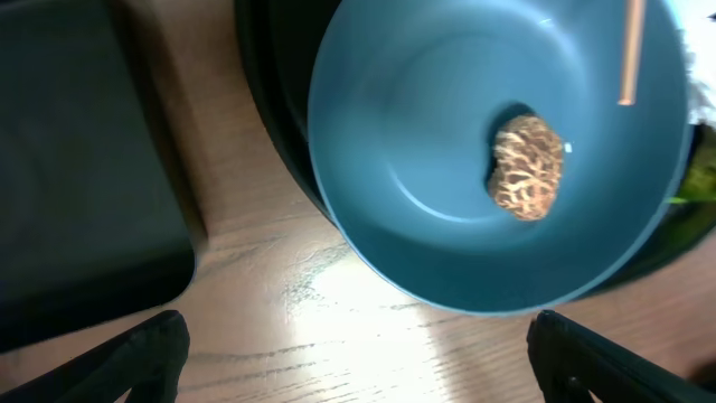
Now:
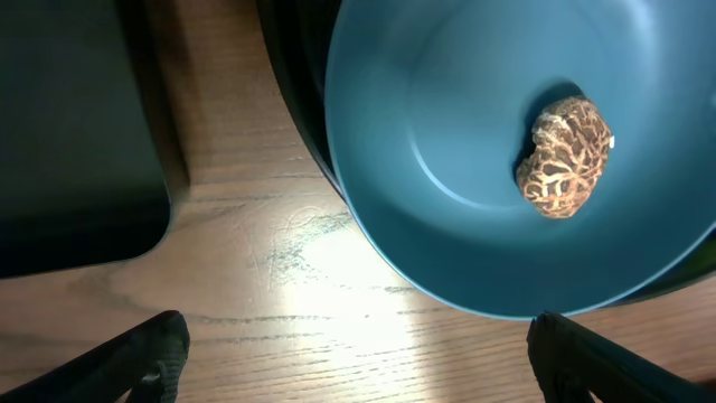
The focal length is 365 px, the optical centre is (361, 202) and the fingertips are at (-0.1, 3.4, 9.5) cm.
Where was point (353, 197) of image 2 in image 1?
[345, 225]
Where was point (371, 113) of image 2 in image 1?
[353, 153]
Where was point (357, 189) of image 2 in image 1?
[348, 219]
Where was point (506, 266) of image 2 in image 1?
[493, 270]
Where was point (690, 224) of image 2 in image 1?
[640, 210]
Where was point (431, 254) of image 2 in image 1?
[424, 268]
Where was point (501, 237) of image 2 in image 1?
[485, 245]
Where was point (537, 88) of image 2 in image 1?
[492, 112]
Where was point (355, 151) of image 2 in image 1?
[342, 187]
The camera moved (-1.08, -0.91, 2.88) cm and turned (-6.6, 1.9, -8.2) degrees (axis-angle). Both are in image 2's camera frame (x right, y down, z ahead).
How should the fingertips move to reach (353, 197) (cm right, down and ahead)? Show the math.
In image 1: (345, 225)
Lens distortion: small
Corrected for the turn = (345, 225) rotated by (6.6, -1.9, 8.2) degrees = (333, 180)
Parallax in x = 333 - 353 = -20 px
Pixels from centre = 333 - 361 = -28 px
Depth = (focal length * move right - pixels from centre * move ahead) / parallax = (365 * (-1.08) - (-28) * 2.88) / (-20) = (-394.2 - (-80.64)) / (-20) = -313.56 / (-20) = 15.7 cm
Right of the camera = (x - centre x) * depth / focal length = (353 - 361) * 15.7 / 365 = -0.3 cm
Down from the camera = (y - centre y) * depth / focal length = (197 - 202) * 15.7 / 365 = -0.2 cm
From the fingertips = (right, down, depth) - fingertips = (-0.3, -0.2, 15.7) - (-0.1, 3.4, 9.5) = (-0.2, -3.6, 6.2) cm
Is that point where the fingertips would close? no
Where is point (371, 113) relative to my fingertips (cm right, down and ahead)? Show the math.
In image 1: (353, 153)
Lens distortion: small
Corrected for the turn = (353, 153) rotated by (6.6, -1.9, 8.2) degrees = (351, 108)
Parallax in x = 351 - 371 = -20 px
Pixels from centre = 351 - 361 = -10 px
Depth = (focal length * move right - pixels from centre * move ahead) / parallax = (365 * (-1.08) - (-10) * 2.88) / (-20) = (-394.2 - (-28.8)) / (-20) = -365.4 / (-20) = 18.3 cm
Right of the camera = (x - centre x) * depth / focal length = (371 - 361) * 18.3 / 365 = 0.5 cm
Down from the camera = (y - centre y) * depth / focal length = (113 - 202) * 18.3 / 365 = -4.5 cm
From the fingertips = (right, down, depth) - fingertips = (0.5, -4.5, 18.3) - (-0.1, 3.4, 9.5) = (0.6, -7.9, 8.8) cm
Is that point where the fingertips would close? no
